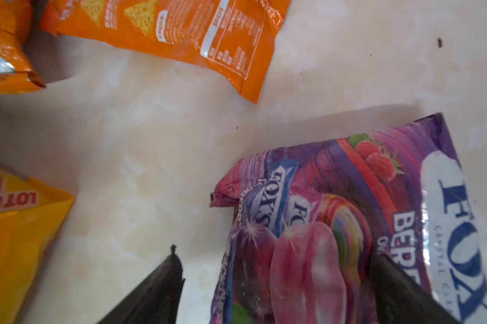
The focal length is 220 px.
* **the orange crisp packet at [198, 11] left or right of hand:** left
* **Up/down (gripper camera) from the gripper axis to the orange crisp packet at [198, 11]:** up
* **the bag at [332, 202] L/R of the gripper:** right
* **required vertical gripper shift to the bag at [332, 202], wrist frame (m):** 0.02 up
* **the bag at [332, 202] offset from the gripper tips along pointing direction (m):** 0.01
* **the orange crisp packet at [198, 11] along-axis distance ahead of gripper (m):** 0.07
